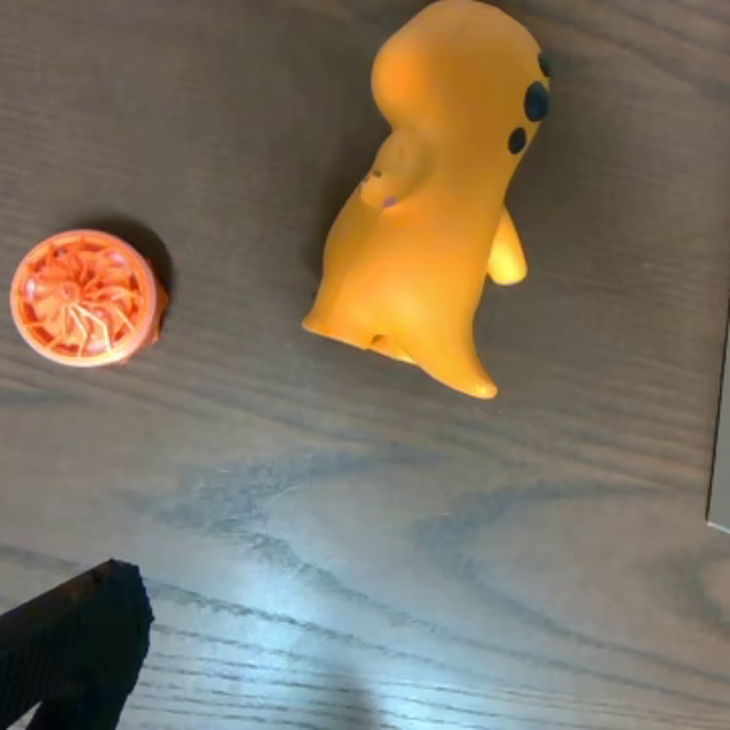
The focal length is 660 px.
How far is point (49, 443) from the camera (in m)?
0.267
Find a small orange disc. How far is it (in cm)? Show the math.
Position in the image: (90, 301)
Opposite edges: (22, 334), (149, 265)
Apparent size = √((149 − 22)² + (334 − 265)²) = 145 px
Real size ≈ 5.2 cm
Depth = focal length × real size ÷ apparent size = 660 × 5.2 ÷ 145 = 23.7 cm
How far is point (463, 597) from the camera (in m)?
0.288
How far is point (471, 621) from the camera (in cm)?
28.8
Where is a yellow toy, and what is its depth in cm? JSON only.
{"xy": [424, 232], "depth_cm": 22.0}
